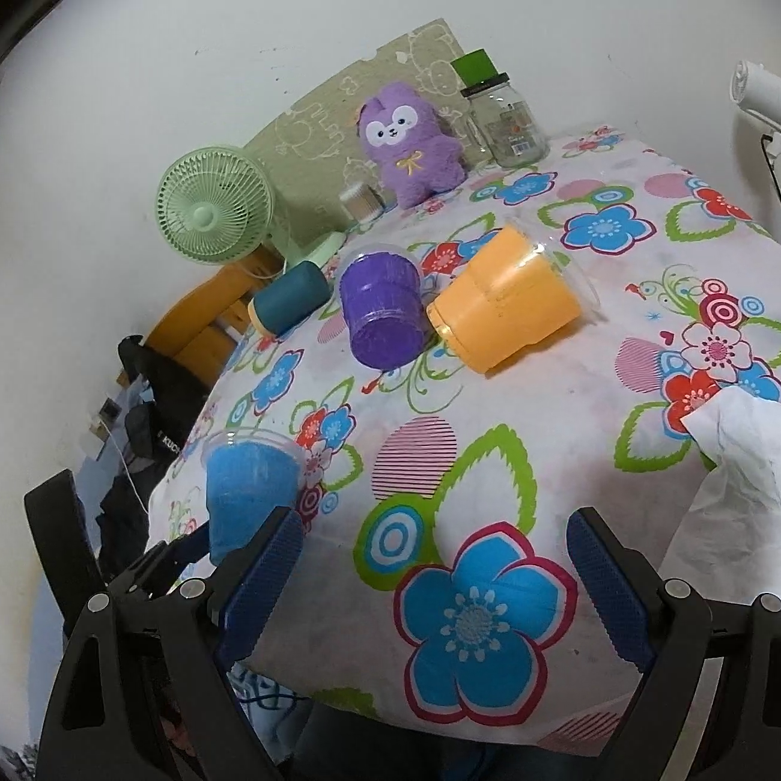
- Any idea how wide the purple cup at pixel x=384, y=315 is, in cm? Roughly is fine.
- 6 cm.
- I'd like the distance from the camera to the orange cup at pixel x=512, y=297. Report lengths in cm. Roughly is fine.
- 18 cm.
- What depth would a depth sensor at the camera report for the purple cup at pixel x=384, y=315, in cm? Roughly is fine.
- 24 cm.
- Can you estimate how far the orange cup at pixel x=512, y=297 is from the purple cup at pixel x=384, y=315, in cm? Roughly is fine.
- 10 cm.
